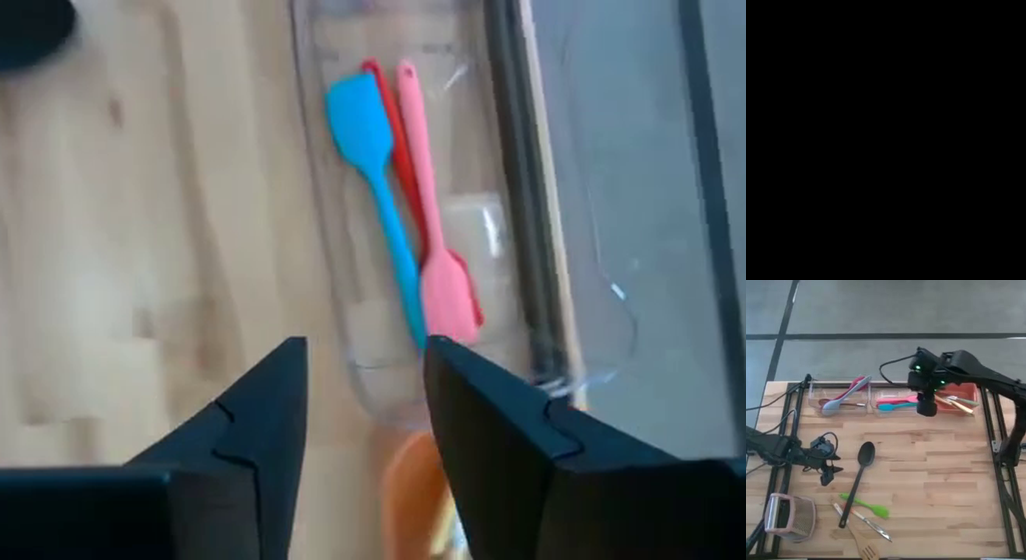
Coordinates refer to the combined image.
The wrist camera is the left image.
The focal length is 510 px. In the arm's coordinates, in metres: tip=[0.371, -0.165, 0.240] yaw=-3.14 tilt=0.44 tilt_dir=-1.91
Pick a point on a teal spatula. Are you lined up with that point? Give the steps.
Teal spatula: at (374, 173)
Where the gripper would land: (289, 323)
Error right in the picture ≈ 0.057 m
Error up in the picture ≈ 0.107 m
Picture right, in the arm's axes = (cos(yaw), sin(yaw)) = (cos(-3.14), sin(-3.14)) = (-1.000, -0.002)
Picture up, in the arm's axes = (-sin(yaw), cos(yaw)) = (0.002, -1.000)
Move = error right × picture right + error up × picture up = 0.057 × (-1.000, -0.002) + 0.107 × (0.002, -1.000) = (-0.057, -0.107) m
Goal = tip + move = (0.371, -0.165) + (-0.057, -0.107) = (0.314, -0.272) m
Length of the move = √((-0.057)² + (-0.107)²) = 0.121 m
Lined up (within 0.02 m)? 0.121 ≥ 0.02, so no
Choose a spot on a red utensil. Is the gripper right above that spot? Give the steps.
Red utensil: at (397, 148)
Where the gripper would land: (289, 323)
Error right in the picture ≈ 0.074 m
Error up in the picture ≈ 0.125 m
Picture right, in the arm's axes = (cos(yaw), sin(yaw)) = (cos(-3.14), sin(-3.14)) = (-1.000, -0.002)
Picture up, in the arm's axes = (-sin(yaw), cos(yaw)) = (0.002, -1.000)
Move = error right × picture right + error up × picture up = 0.074 × (-1.000, -0.002) + 0.125 × (0.002, -1.000) = (-0.074, -0.125) m
Goal = tip + move = (0.371, -0.165) + (-0.074, -0.125) = (0.297, -0.290) m
Length of the move = √((-0.074)² + (-0.125)²) = 0.145 m
Lined up (within 0.02 m)? 0.145 ≥ 0.02, so no
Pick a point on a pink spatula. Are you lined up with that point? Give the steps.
Pink spatula: at (433, 233)
Where the gripper would land: (289, 323)
Error right in the picture ≈ 0.101 m
Error up in the picture ≈ 0.065 m
Picture right, in the arm's axes = (cos(yaw), sin(yaw)) = (cos(-3.14), sin(-3.14)) = (-1.000, -0.002)
Picture up, in the arm's axes = (-sin(yaw), cos(yaw)) = (0.002, -1.000)
Move = error right × picture right + error up × picture up = 0.101 × (-1.000, -0.002) + 0.065 × (0.002, -1.000) = (-0.101, -0.065) m
Goal = tip + move = (0.371, -0.165) + (-0.101, -0.065) = (0.270, -0.230) m
Length of the move = √((-0.101)² + (-0.065)²) = 0.120 m
Lined up (within 0.02 m)? 0.120 ≥ 0.02, so no
